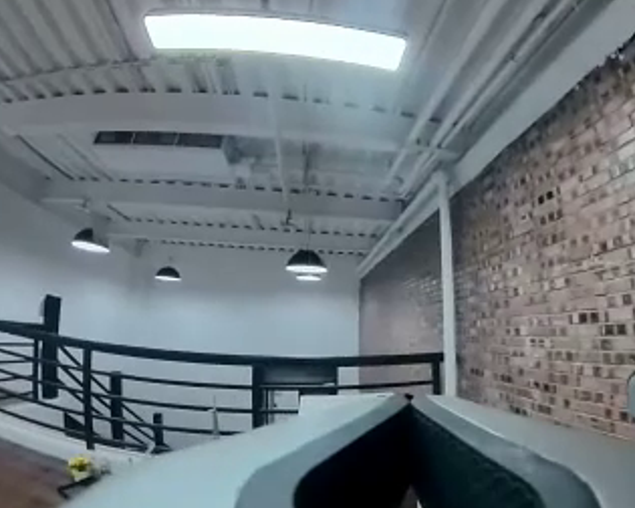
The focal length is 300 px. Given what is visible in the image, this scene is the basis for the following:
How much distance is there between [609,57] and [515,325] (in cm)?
156.7

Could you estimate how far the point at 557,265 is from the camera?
1.219 m

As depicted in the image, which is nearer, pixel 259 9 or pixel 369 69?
pixel 259 9

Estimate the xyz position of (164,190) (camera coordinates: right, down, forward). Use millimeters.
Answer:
(-2138, -850, 4238)

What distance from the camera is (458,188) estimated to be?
2.467m

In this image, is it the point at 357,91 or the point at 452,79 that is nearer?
the point at 452,79

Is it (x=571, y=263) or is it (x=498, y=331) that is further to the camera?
(x=498, y=331)

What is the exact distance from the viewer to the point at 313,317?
642.0 centimetres

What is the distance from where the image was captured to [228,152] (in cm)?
291.9

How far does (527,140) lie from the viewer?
58.83 inches

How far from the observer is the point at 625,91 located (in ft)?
2.498

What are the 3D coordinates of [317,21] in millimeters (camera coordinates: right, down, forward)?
(-54, -958, 1114)

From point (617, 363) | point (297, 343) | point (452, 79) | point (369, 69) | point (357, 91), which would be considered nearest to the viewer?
point (617, 363)

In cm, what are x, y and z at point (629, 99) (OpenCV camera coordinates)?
(122.9, -66.7, 74.5)

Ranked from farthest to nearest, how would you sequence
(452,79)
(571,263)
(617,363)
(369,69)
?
(369,69)
(452,79)
(571,263)
(617,363)

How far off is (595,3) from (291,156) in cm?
287.6

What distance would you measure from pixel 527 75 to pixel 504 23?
1.528ft

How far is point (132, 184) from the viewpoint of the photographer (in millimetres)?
4250

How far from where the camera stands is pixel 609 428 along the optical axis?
0.781 m

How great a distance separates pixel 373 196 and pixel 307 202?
0.937m

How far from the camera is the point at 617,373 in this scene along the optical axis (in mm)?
793

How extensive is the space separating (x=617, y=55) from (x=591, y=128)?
372 mm

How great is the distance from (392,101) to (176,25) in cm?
175.7
